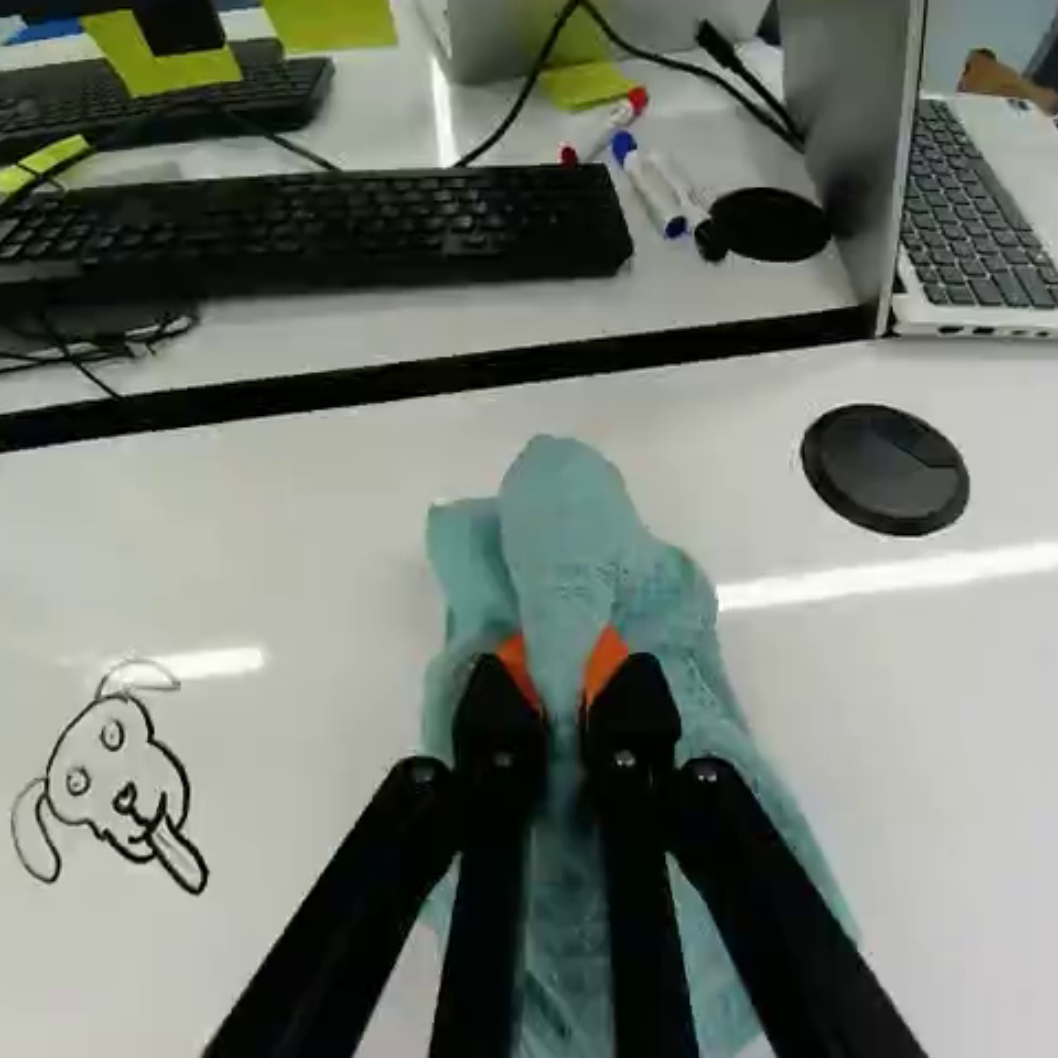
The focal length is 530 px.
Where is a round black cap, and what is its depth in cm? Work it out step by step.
Location: (887, 468)
Edges: (803, 437), (966, 502)
Size in pixels = √((966 − 803)² + (502 − 437)²) = 175 px
Physical size ≈ 9.3 cm
Depth = focal length × physical size / size in pixels = 530 × 9.3 / 175 = 28.2 cm
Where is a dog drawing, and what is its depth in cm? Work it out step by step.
Location: (113, 783)
Edges: (19, 797), (187, 773)
Size in pixels = √((187 − 19)² + (797 − 773)²) = 170 px
Physical size ≈ 7.4 cm
Depth = focal length × physical size / size in pixels = 530 × 7.4 / 170 = 23.1 cm
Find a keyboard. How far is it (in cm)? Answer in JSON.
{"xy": [298, 232], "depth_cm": 34.3}
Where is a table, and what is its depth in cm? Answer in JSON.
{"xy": [1034, 805], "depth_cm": 21.8}
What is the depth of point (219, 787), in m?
0.223
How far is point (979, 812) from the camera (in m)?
0.218
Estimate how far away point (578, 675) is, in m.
0.135
